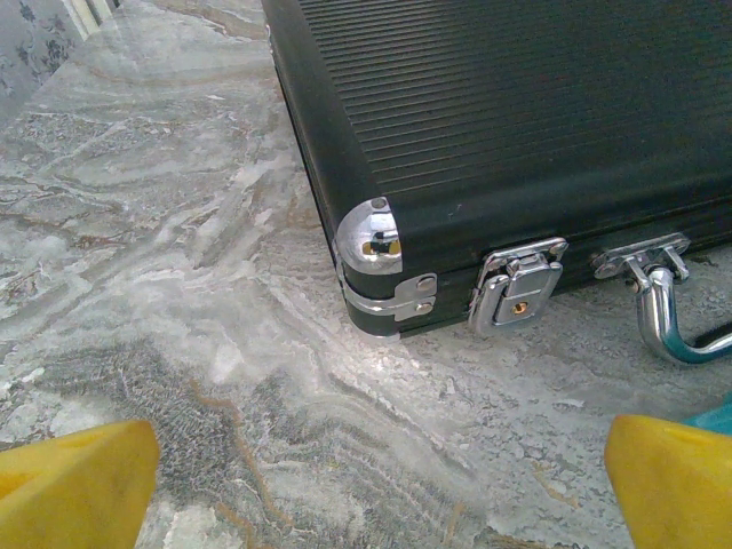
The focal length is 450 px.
Along the viewing direction, how far away is the point at x=633, y=520? Reply in plain English.
From where the picture was taken, the point at x=633, y=520 is about 8.5 cm away.

Relative to the camera, is the point at x=54, y=285 nearer than the point at x=512, y=63?
no

Is it the point at x=270, y=128 or the point at x=708, y=378 that's closer to the camera? Reply in plain English.
Weighing the point at x=270, y=128 against the point at x=708, y=378 for camera distance, the nearer is the point at x=708, y=378.

Give the depth of the point at x=629, y=65 relative to the camera. Reply in plain English.
The depth of the point at x=629, y=65 is 16.1 cm.

From the camera, how far is the point at x=319, y=249? Reply in plain English.
The picture puts the point at x=319, y=249 at a depth of 19.9 cm.

So how far is the point at x=629, y=65 from the point at x=319, y=249? Reply in plain English.
The point at x=629, y=65 and the point at x=319, y=249 are 13.9 cm apart.

